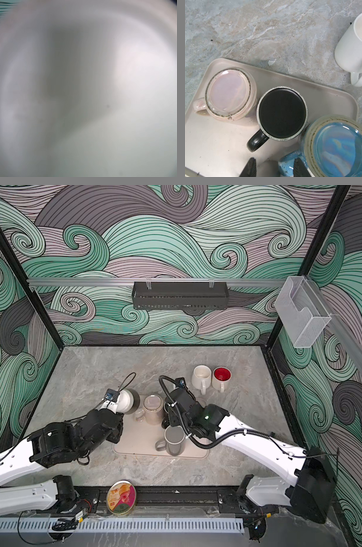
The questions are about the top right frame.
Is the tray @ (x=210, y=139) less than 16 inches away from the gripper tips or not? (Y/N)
Y
